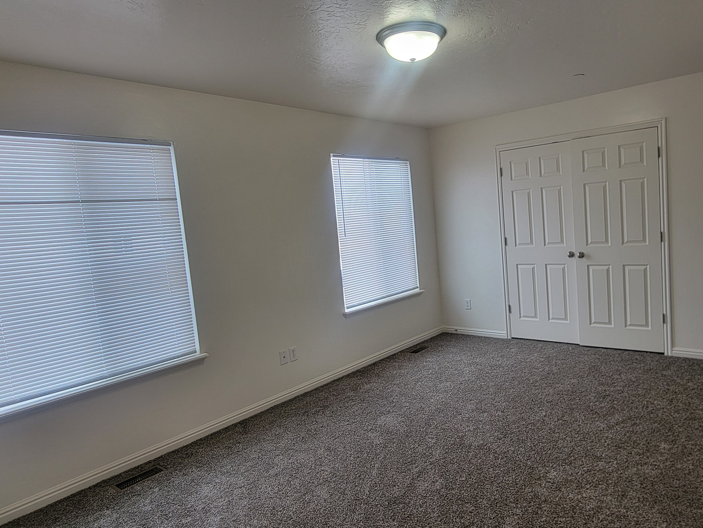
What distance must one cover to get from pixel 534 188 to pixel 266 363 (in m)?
3.15

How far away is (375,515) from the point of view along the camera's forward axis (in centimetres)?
241

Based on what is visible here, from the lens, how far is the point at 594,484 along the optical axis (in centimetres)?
236

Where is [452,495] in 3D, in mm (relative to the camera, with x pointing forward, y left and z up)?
(2469, -548, -1227)

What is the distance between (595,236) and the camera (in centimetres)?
438

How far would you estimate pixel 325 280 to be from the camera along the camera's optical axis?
14.7ft

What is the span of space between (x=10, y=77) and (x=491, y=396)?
3.75 metres

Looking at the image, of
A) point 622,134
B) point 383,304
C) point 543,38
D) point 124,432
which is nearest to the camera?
point 543,38

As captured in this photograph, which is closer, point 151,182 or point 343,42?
point 343,42

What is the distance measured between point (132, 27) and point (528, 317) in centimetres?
435

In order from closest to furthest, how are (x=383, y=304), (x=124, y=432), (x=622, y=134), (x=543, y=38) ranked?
1. (x=543, y=38)
2. (x=124, y=432)
3. (x=622, y=134)
4. (x=383, y=304)

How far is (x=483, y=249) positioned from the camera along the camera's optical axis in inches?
209

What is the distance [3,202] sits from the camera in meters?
2.85

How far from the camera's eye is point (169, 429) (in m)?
3.47

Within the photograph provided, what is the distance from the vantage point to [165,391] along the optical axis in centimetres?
346

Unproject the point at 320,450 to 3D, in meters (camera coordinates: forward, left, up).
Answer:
(3.18, 0.19, -1.23)

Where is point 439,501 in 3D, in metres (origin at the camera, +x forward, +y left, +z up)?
(2.43, -0.47, -1.24)

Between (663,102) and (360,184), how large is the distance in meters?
2.85

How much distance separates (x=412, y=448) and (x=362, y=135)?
309 centimetres

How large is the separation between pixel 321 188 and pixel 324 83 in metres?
1.13

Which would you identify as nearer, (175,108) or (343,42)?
(343,42)

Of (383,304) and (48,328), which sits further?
(383,304)

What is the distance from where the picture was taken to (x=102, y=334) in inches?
126
